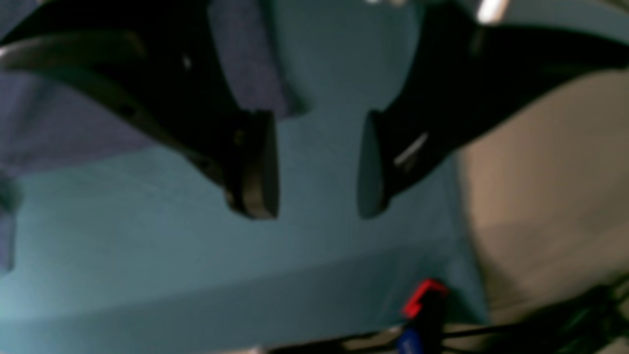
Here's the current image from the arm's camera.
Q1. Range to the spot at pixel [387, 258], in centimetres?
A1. 32.6 centimetres

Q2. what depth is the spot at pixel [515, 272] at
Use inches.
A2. 12.8 inches

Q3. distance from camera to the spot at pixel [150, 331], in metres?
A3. 0.359 metres

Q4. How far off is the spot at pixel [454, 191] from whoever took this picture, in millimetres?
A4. 298 millimetres

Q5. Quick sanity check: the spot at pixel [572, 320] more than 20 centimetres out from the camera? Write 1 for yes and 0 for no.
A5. 1

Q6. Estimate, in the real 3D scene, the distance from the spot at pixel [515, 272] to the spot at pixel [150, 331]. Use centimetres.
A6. 48.2 centimetres

